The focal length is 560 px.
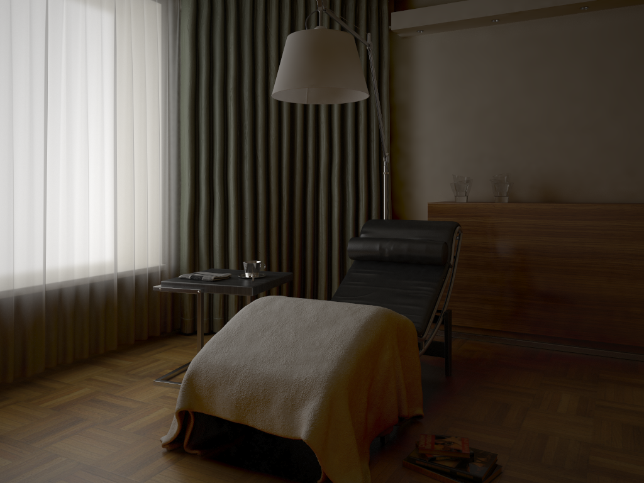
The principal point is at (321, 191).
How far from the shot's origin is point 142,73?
138 inches

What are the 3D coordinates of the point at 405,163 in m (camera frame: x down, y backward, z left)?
(-0.22, -4.30, -0.65)

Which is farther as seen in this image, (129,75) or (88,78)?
(129,75)

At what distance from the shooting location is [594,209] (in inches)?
129

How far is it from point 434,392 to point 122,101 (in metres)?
2.42

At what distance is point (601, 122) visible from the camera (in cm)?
366

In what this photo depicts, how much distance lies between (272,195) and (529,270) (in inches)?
69.3

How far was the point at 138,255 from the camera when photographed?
3.49 metres

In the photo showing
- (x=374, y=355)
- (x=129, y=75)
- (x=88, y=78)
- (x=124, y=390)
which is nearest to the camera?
(x=374, y=355)

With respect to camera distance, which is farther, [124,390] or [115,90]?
[115,90]

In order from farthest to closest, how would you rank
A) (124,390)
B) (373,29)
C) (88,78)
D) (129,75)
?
(373,29)
(129,75)
(88,78)
(124,390)

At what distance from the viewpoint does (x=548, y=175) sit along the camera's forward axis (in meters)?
3.81

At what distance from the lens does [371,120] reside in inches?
162

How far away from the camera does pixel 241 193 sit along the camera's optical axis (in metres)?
3.84

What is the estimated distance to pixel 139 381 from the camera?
2842 mm

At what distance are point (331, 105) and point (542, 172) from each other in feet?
5.09

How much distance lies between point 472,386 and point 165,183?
7.40 feet

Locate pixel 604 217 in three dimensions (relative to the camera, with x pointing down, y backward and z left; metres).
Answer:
(0.15, -3.26, -1.66)

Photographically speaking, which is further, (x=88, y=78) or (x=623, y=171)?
(x=623, y=171)

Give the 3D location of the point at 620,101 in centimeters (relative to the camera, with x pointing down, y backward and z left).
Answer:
(-58, -361, -194)

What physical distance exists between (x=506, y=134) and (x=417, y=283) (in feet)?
5.13

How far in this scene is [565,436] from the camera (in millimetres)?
2201

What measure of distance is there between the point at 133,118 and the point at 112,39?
48 cm
